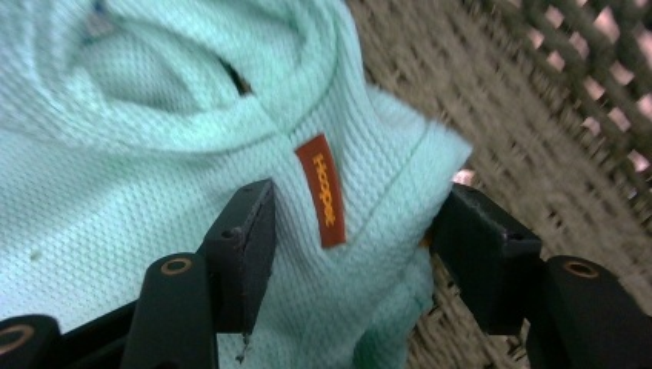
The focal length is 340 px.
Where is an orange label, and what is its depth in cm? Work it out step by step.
Location: (312, 152)
Edge pixels: (310, 142), (339, 244)
Size in pixels = √((339 − 310)² + (244 − 142)²) = 106 px
True size ≈ 2.9 cm
Depth = focal length × true size / size in pixels = 340 × 2.9 / 106 = 9.3 cm
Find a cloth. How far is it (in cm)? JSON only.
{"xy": [137, 139], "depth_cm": 8.8}
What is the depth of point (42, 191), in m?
0.096
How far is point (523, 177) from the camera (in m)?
0.114
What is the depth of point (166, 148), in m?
0.091
